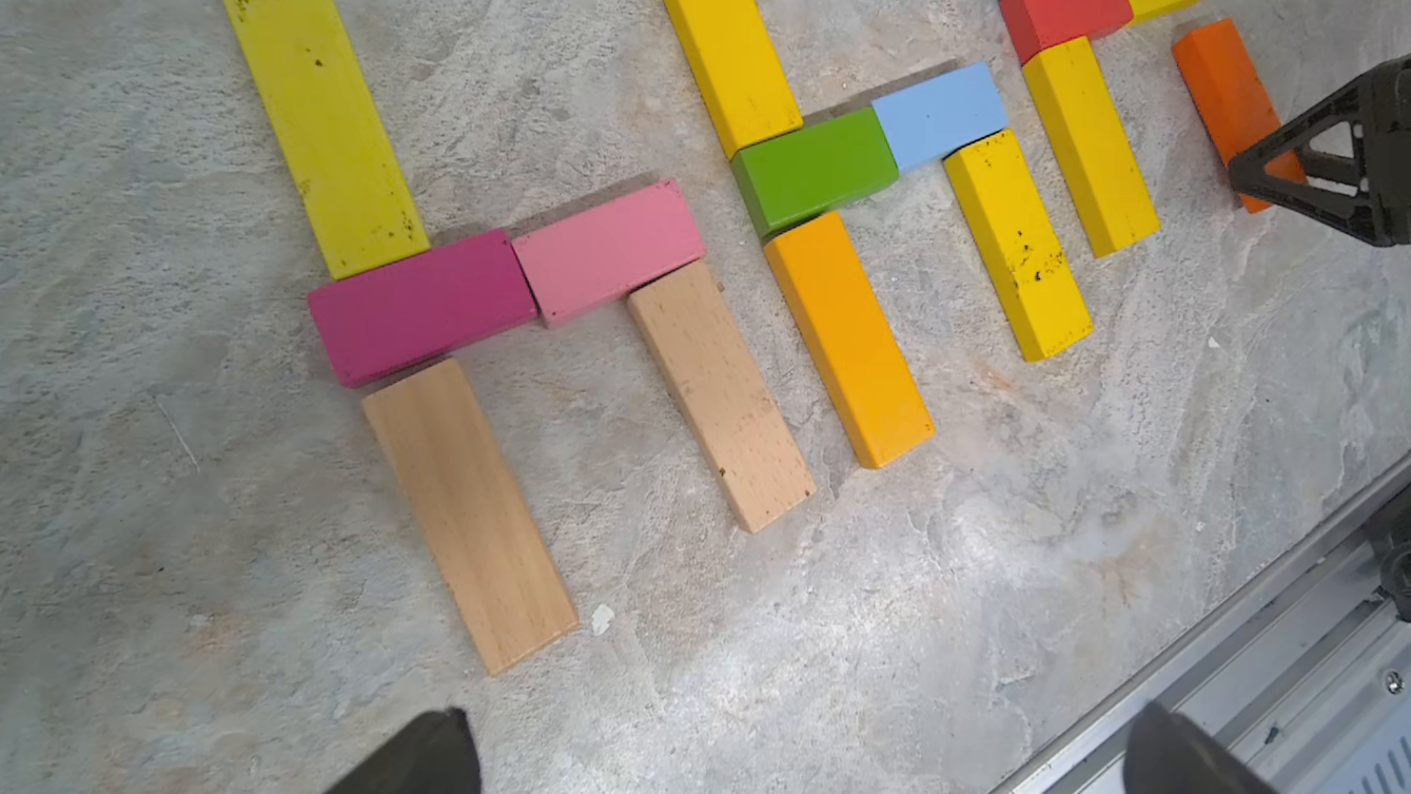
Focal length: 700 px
Q: I'm about to grab the pink block @ (607, 251). How wide is it?
A. 4.3 inches
B. 0.6 inches
C. 2.3 inches
D. 1.2 inches
A: D.
Q: What's the straight distance from the magenta block @ (417, 307) over to the pink block @ (607, 251)?
A. 4.4 inches
B. 2.4 inches
C. 8.2 inches
D. 1.3 inches
A: B.
Q: What is the maximum extent of the pink block @ (607, 251)?
A. 0.8 inches
B. 1.4 inches
C. 2.4 inches
A: C.
